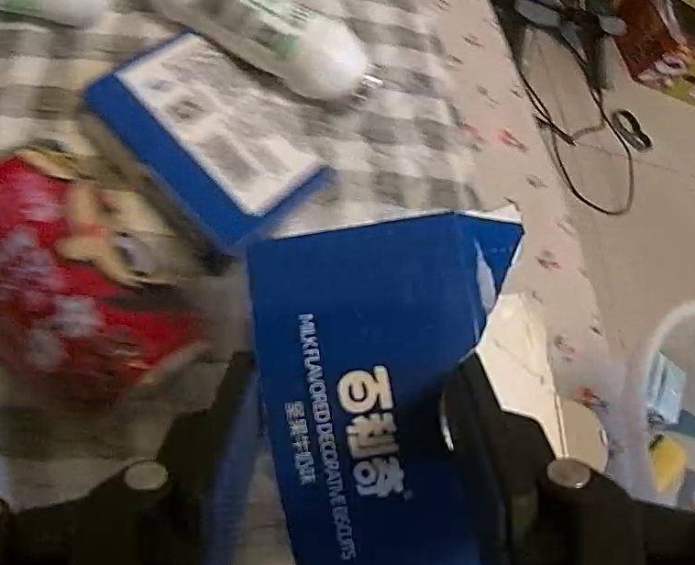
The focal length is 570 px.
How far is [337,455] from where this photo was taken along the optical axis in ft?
0.352

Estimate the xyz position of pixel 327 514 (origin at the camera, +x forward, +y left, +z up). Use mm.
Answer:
(106, 4, -46)

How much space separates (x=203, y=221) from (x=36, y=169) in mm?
61

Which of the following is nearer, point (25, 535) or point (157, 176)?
point (25, 535)

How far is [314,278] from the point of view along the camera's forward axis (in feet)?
0.376

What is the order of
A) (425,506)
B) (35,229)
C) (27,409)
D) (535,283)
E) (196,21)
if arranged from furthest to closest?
(535,283) → (196,21) → (27,409) → (35,229) → (425,506)

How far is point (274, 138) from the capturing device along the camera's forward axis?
0.208m

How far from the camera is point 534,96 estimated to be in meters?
0.817

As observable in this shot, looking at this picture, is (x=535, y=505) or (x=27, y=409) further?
(x=27, y=409)

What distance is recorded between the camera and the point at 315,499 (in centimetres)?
10.6

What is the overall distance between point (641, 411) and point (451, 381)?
8.88 inches

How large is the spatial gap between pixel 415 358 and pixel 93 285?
0.092m

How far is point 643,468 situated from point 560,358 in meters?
0.083

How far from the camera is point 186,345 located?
15.7cm

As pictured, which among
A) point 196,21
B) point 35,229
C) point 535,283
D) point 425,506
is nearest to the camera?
point 425,506

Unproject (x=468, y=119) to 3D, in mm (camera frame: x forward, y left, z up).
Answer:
(297, -67, 89)

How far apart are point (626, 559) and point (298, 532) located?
66mm

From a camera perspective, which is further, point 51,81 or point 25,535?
point 51,81

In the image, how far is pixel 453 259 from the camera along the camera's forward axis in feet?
0.374

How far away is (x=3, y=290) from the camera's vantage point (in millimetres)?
140

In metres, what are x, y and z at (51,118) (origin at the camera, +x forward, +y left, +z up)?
(0.204, 0.123, 0.065)

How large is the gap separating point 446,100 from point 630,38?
3.113ft

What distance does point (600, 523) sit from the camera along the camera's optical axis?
0.066 m
